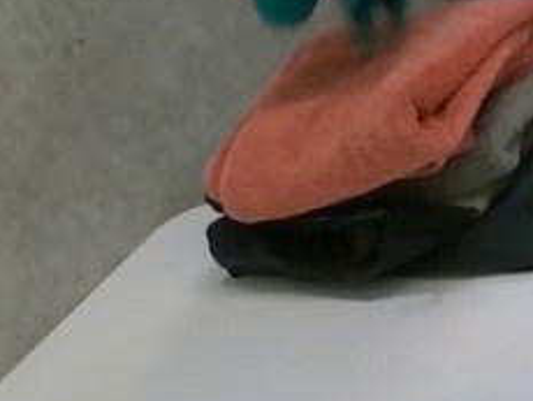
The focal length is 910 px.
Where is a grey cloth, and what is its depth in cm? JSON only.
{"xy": [478, 172], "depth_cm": 56.3}
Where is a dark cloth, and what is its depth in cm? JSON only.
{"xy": [381, 235], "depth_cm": 57.2}
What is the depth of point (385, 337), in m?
0.542
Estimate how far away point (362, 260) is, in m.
0.588
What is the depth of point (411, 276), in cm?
59.0
